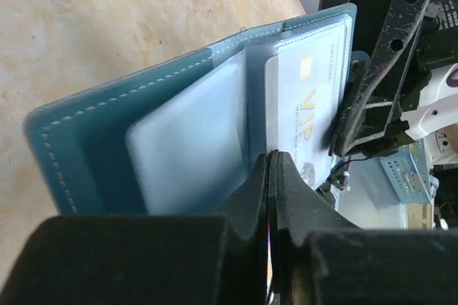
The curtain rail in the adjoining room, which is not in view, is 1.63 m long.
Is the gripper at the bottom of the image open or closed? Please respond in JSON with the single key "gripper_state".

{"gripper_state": "closed"}

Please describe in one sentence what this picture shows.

The dark fingers of a gripper are positioned at a white card in an open blue-green wallet with pale stitching, with robotic equipment and a light blue basket in the background.

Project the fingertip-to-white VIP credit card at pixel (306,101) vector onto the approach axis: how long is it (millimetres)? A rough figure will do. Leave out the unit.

24

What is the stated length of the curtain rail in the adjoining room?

The curtain rail is stated to be 1.63 m long.

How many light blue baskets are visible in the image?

One basket

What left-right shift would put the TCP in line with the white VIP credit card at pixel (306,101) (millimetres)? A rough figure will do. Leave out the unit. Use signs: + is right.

+14

